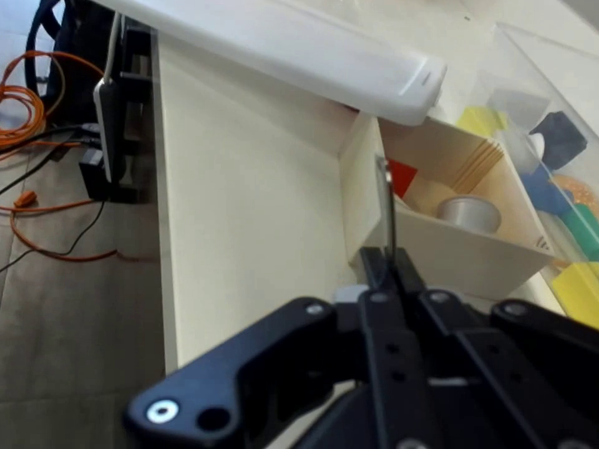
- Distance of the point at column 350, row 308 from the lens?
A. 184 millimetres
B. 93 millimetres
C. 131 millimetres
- C
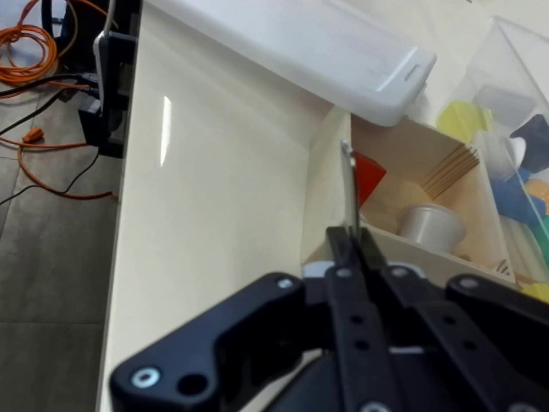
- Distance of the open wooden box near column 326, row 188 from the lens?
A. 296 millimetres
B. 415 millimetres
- A
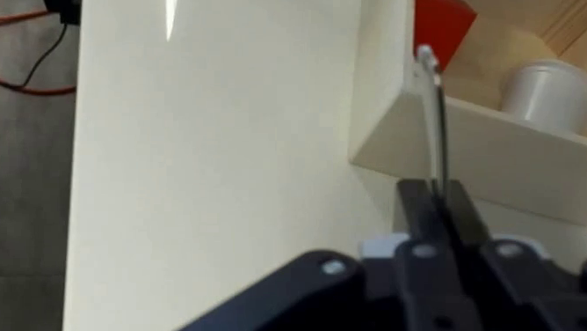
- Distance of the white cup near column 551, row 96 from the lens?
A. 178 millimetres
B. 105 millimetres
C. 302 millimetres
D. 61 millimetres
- C
